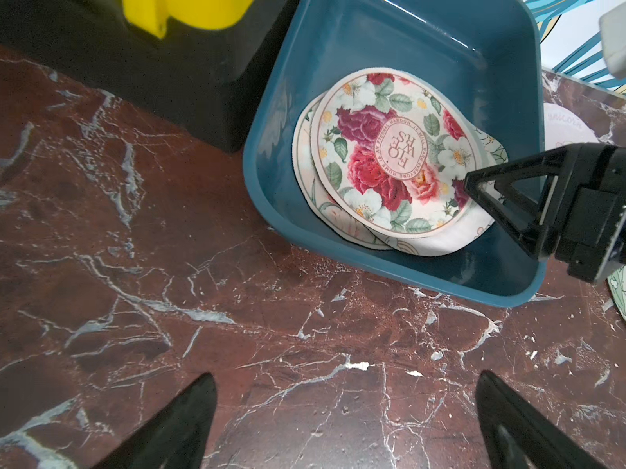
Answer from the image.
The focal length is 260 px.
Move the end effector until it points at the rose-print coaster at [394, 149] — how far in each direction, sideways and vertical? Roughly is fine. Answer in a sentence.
The lateral and vertical move bringing the gripper in line with the rose-print coaster at [394, 149] is 2in right and 2in up.
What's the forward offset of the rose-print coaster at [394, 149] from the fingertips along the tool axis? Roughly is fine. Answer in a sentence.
Looking down the gripper's axis, the fingertips are behind the rose-print coaster at [394, 149] by 8in.
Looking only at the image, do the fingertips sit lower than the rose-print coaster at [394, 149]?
Yes.
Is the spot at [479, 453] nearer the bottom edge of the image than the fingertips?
Yes.
